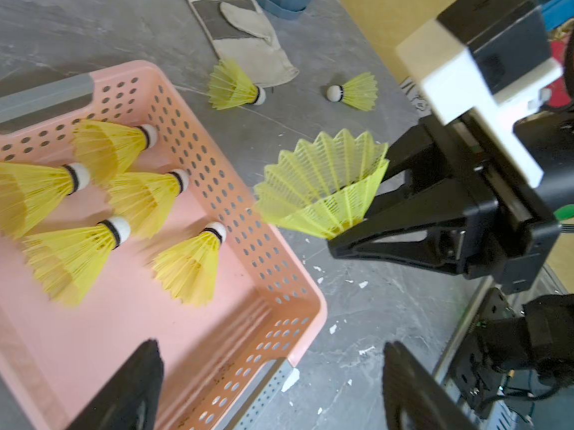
Question: Is the pink storage box at pixel x=231, y=347 left or right of the gripper, and by how much?
Answer: 3 cm left

Question: Where does the shuttlecock at pixel x=315, y=191 sit, left or right, with respect to the gripper?
Answer: right

Question: Along the approach direction, how far must the gripper still advance to reach the shuttlecock at pixel x=315, y=191?
Answer: 10 cm

Question: Give the depth of the pink storage box at pixel x=231, y=347 relative to the camera.
Answer: 34 cm

